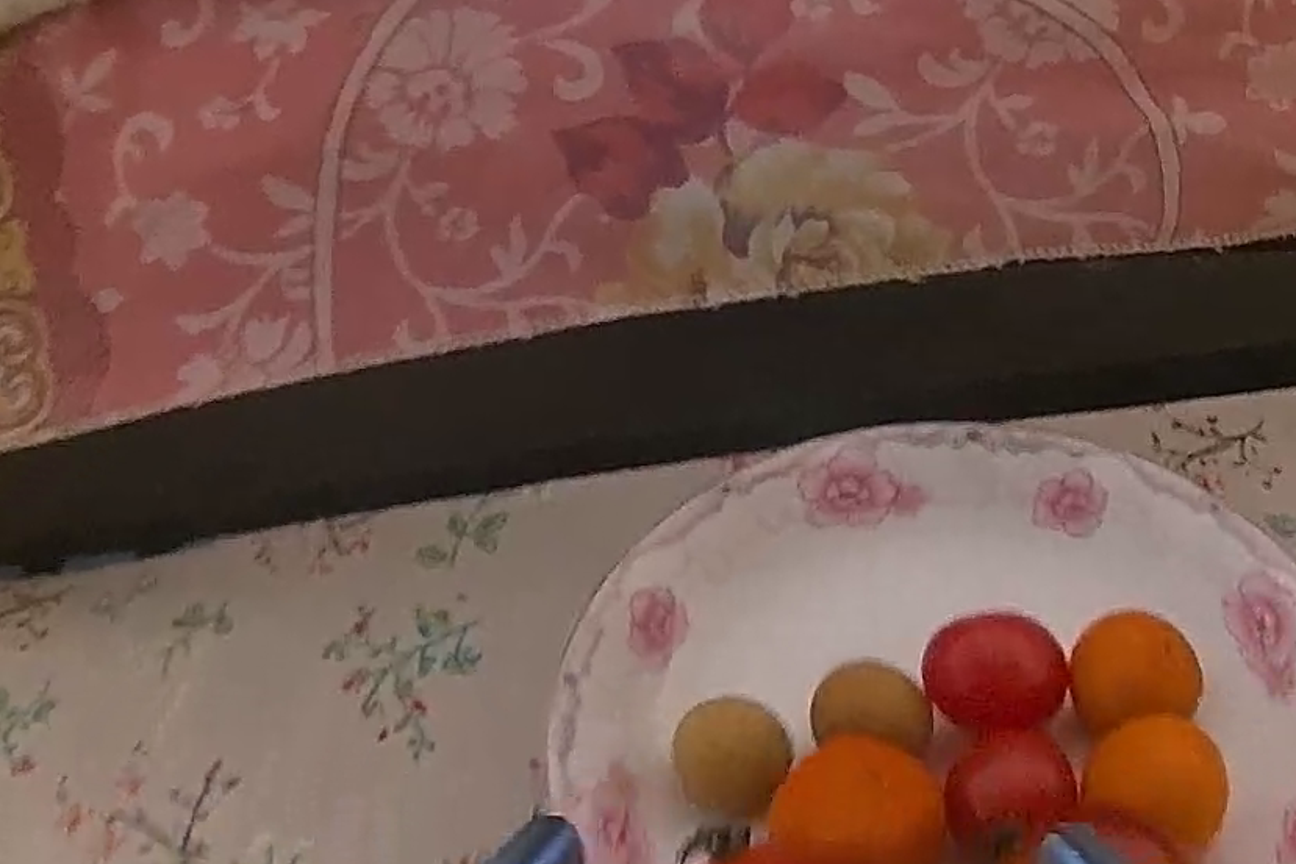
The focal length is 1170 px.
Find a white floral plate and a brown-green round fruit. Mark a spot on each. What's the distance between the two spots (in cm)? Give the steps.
White floral plate: pixel (843, 547), depth ≈ 30.4 cm
Brown-green round fruit: pixel (730, 746), depth ≈ 24.7 cm
Offset across the image ≈ 5.0 cm
Depth offset = 30.4 - 24.7 = 5.7 cm
Straight-line distance = √(offset across the image² + depth offset²) = √(5.0² + 5.7²) = 7.6 cm
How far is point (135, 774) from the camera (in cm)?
27.1
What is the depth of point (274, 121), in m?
0.275
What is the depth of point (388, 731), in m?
0.284
